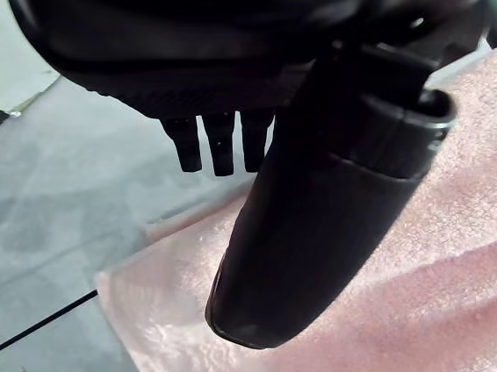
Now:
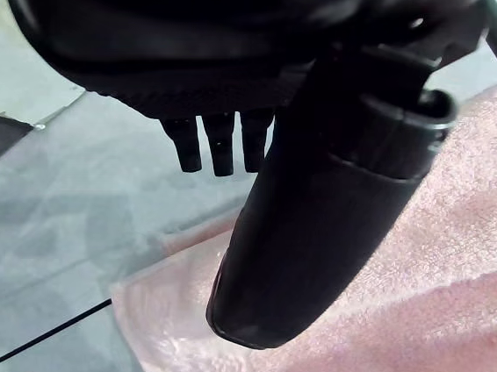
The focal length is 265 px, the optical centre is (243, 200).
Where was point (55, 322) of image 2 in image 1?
[42, 314]
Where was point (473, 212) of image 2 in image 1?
[456, 189]
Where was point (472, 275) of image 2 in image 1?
[456, 252]
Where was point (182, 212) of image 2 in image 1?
[167, 200]
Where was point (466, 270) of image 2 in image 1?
[449, 247]
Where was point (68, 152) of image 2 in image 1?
[46, 140]
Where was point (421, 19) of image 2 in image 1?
on the gripper
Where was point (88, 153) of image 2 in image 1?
[67, 140]
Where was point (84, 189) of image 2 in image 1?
[65, 178]
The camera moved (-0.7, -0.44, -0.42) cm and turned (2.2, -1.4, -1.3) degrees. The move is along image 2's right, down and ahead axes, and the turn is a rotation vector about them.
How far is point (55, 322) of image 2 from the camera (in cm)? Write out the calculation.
Match in image 1: (42, 314)
Lens distortion: small
Corrected for the turn = (42, 314) rotated by (-2.2, 1.4, 1.3) degrees = (46, 319)
Parallax in x = 46 − 55 = -9 px, too small to triangulate
Depth by eye ≈ 29.7 cm
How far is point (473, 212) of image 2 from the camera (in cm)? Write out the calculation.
Match in image 1: (456, 189)
Lens distortion: small
Corrected for the turn = (456, 189) rotated by (-2.2, 1.4, 1.3) degrees = (467, 204)
Parallax in y = 204 − 212 = -8 px, too small to triangulate
Depth by eye ≈ 15.4 cm
